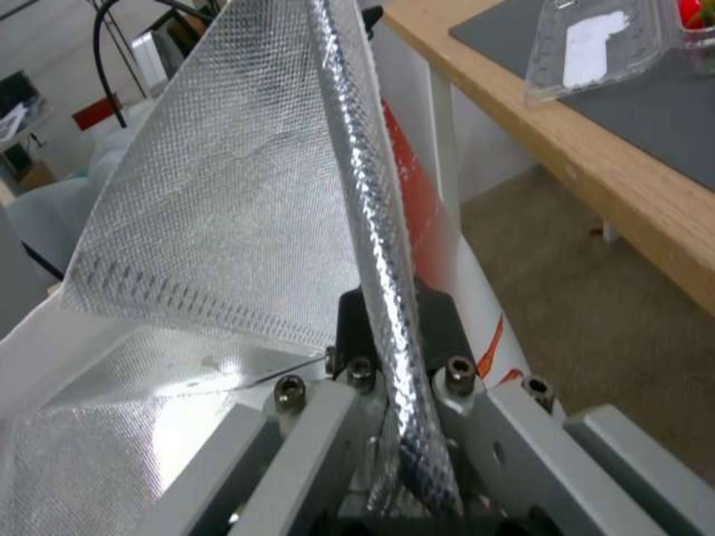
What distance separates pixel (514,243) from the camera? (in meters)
1.255
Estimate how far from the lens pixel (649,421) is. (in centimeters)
79.1
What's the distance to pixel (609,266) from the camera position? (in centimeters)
106.5
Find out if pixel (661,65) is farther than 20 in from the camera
no
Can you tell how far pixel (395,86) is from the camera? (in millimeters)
1281
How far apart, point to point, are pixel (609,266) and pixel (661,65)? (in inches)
37.2
